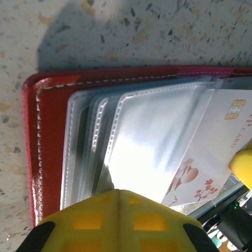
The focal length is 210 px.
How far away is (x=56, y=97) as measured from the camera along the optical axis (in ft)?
0.181

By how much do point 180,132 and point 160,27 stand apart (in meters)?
0.046

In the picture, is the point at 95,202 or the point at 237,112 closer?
the point at 95,202

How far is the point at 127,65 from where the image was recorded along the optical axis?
0.227ft

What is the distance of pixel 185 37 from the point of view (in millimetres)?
78

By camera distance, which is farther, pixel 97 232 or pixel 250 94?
pixel 250 94

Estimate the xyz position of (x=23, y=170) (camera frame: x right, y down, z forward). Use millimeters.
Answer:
(-35, 15, 68)

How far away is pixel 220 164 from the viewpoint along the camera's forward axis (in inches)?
5.15

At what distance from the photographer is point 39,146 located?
6.0 cm

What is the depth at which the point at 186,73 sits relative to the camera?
84 mm

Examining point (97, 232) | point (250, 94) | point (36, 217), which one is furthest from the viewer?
point (250, 94)

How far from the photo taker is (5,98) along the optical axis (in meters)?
0.051

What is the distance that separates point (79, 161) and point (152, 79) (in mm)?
39

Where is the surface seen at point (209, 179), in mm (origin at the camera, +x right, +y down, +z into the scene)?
(54, 35, 135)

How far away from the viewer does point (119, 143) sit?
0.074m

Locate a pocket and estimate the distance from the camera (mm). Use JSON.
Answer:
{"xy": [152, 132], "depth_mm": 82}

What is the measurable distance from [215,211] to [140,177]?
0.335 metres

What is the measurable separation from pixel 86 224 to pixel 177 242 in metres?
0.030
